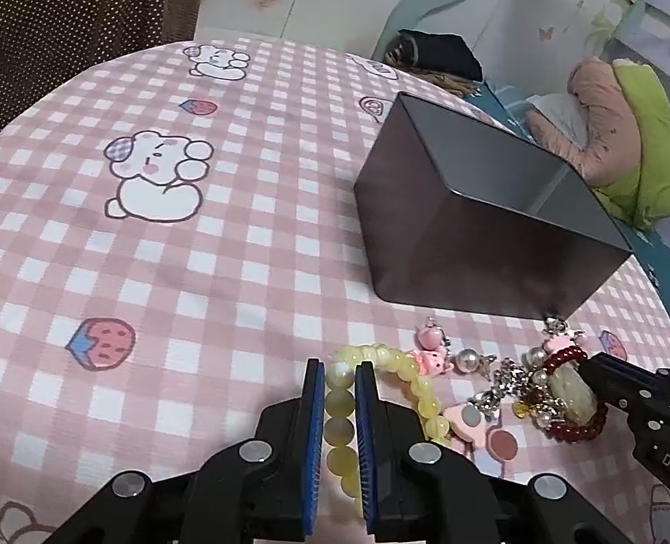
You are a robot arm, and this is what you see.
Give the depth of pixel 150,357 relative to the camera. 13.6 centimeters
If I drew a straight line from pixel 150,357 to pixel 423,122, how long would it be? 18.8 centimeters
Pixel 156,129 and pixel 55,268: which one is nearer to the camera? pixel 55,268
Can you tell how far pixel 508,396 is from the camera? 18.0 centimeters
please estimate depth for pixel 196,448 12.1 centimeters
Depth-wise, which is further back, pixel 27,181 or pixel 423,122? pixel 423,122
